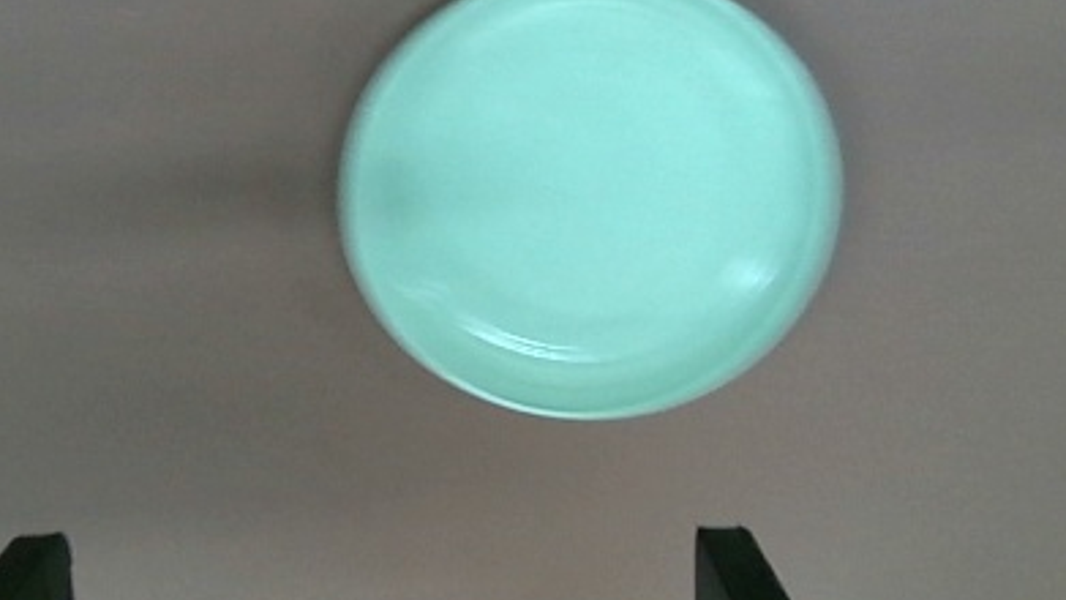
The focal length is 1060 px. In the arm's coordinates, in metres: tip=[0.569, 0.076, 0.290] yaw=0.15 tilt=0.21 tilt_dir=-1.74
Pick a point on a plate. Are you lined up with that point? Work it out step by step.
Plate: at (590, 181)
Where the gripper would land: (466, 93)
Offset right in the picture ≈ 0.052 m
Offset up in the picture ≈ -0.038 m
Picture right, in the arm's axes = (cos(yaw), sin(yaw)) = (cos(0.15), sin(0.15)) = (0.989, 0.149)
Picture up, in the arm's axes = (-sin(yaw), cos(yaw)) = (-0.149, 0.989)
Move = offset right · picture right + offset up · picture up = 0.052 · (0.989, 0.149) + (-0.038) · (-0.149, 0.989) = (0.057, -0.030) m
Target = tip + move = (0.569, 0.076) + (0.057, -0.030) = (0.626, 0.046) m
Distance to move = √(0.057² + (-0.030)²) = 0.064 m
Lined up (within 0.02 m)? 0.064 ≥ 0.02, so no
